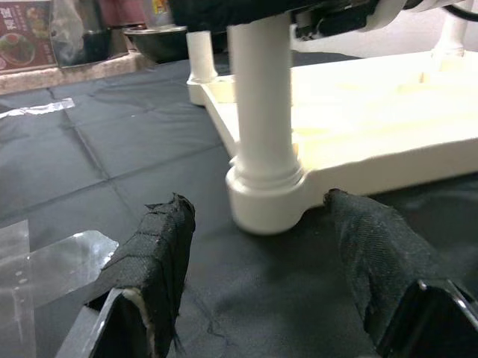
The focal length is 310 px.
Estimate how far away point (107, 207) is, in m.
0.260
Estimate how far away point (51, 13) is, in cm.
93.5
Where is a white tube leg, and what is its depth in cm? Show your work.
Pixel: (199, 45)
Edge pixels: (191, 68), (214, 68)
Apparent size = 214 - 191 = 23 px
Physical size ≈ 3.4 cm
Depth = focal length × physical size / apparent size = 310 × 3.4 / 23 = 45.8 cm
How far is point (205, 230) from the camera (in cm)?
22.4
